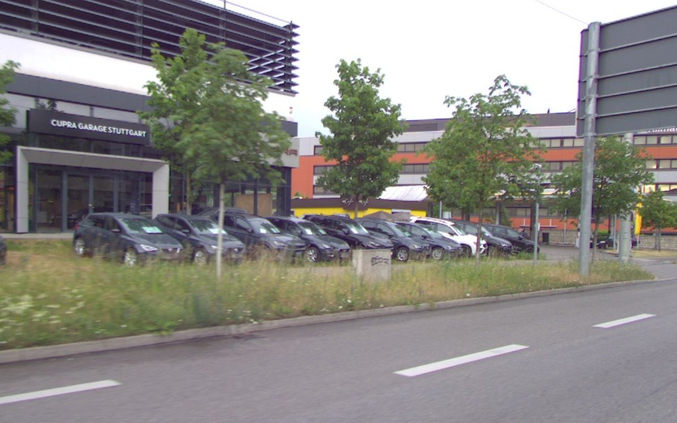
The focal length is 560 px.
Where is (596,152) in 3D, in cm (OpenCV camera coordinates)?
(886, -193, 2130)

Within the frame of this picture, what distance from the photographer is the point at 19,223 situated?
22.6 m

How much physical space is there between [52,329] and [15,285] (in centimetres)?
125

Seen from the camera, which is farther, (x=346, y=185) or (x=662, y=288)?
(x=346, y=185)

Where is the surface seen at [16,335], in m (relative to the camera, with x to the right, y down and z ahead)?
(-3.99, 1.48, 6.45)

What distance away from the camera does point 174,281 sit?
929cm

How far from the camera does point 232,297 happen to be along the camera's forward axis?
9716 mm

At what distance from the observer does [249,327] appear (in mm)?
8976

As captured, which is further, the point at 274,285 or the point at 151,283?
the point at 274,285

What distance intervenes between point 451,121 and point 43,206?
3539 centimetres

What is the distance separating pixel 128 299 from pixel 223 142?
10.6ft

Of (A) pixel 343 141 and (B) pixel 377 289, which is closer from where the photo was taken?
(B) pixel 377 289

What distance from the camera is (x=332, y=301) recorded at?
1069 centimetres

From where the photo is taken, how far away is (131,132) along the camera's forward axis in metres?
27.2

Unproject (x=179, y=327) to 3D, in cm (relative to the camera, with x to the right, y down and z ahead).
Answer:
(-238, 166, 810)

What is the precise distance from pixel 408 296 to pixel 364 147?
15665 millimetres

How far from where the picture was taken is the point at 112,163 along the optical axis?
2611 cm

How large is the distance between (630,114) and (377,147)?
10375mm

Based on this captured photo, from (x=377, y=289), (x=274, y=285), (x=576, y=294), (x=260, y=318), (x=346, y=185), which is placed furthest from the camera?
(x=346, y=185)

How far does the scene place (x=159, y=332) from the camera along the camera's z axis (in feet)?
25.4

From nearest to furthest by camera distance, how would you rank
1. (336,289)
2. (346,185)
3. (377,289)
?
(336,289), (377,289), (346,185)

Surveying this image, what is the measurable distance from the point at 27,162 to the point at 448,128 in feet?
58.8

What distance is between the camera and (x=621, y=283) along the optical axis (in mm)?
21389
